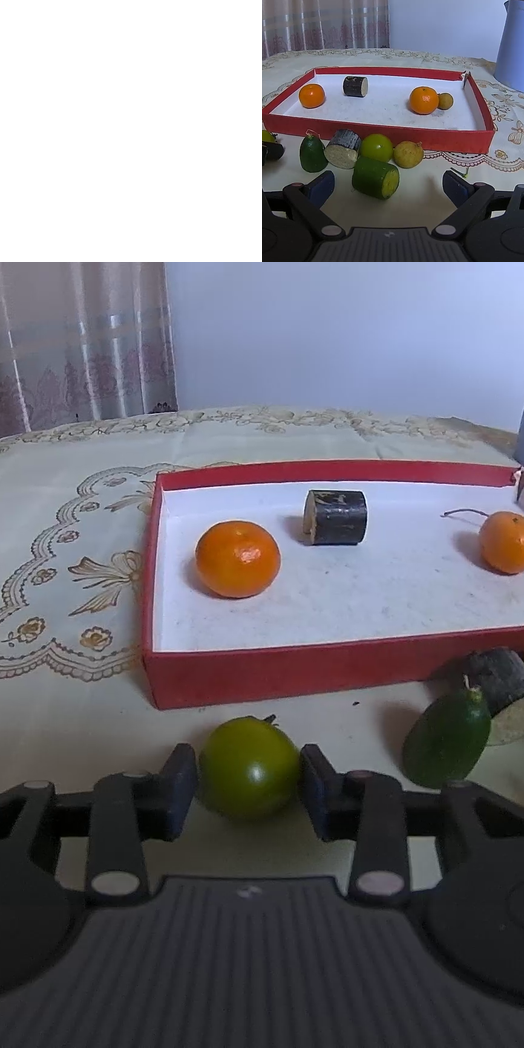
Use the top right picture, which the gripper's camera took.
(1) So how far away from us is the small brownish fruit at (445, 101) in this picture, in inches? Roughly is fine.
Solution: 11 inches
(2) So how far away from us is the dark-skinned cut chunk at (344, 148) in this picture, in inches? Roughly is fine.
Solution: 7 inches
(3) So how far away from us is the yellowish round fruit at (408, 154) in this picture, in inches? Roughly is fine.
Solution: 7 inches
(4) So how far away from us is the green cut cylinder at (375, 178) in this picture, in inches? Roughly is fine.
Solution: 6 inches
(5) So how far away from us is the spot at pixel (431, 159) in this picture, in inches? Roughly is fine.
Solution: 8 inches
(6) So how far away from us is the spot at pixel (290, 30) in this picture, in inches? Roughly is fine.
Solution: 32 inches
